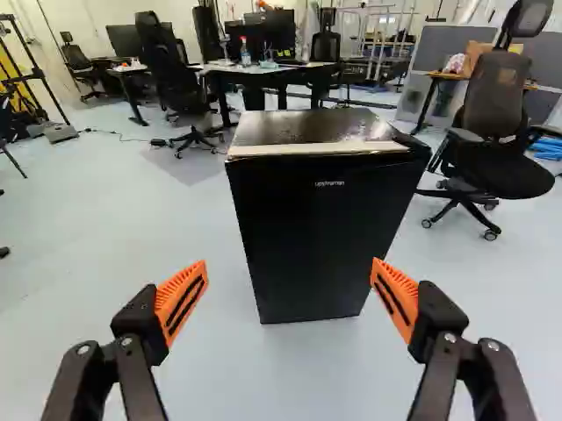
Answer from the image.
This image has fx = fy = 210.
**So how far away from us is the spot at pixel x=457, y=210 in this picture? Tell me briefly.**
The camera is separated from the spot at pixel x=457, y=210 by 157 centimeters.

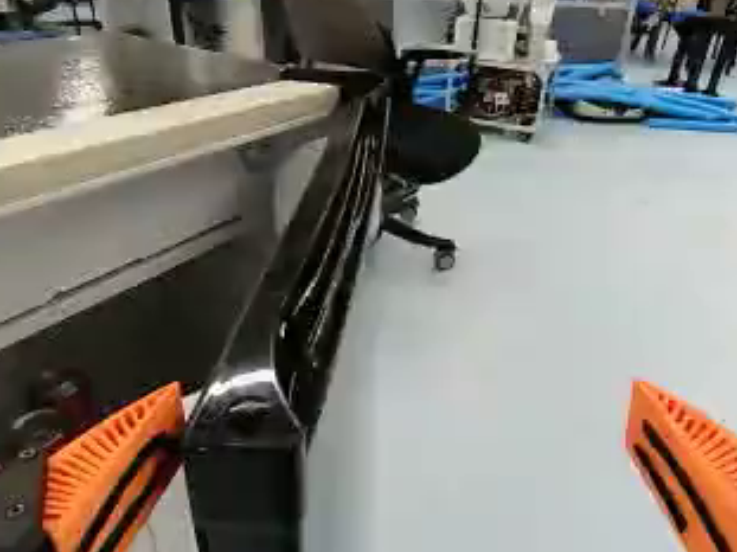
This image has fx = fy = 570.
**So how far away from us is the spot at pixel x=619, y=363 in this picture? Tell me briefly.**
The camera is separated from the spot at pixel x=619, y=363 by 145 centimeters.

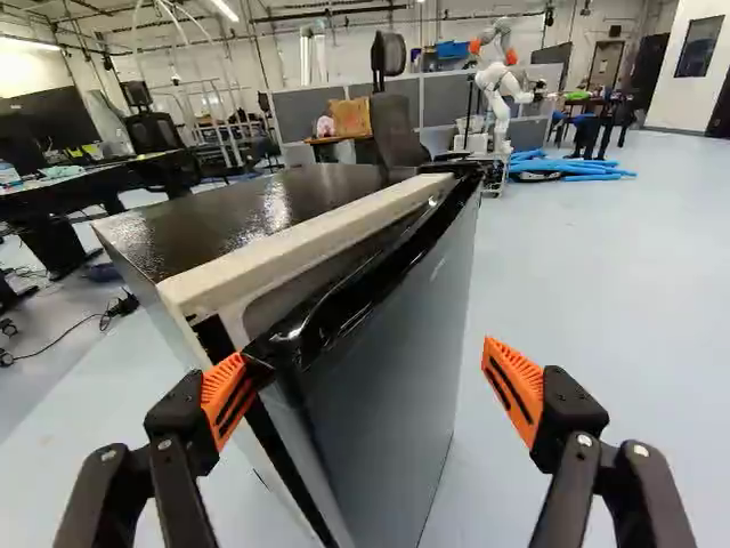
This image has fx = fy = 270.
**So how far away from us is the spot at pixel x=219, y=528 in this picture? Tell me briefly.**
The camera is separated from the spot at pixel x=219, y=528 by 70 centimeters.

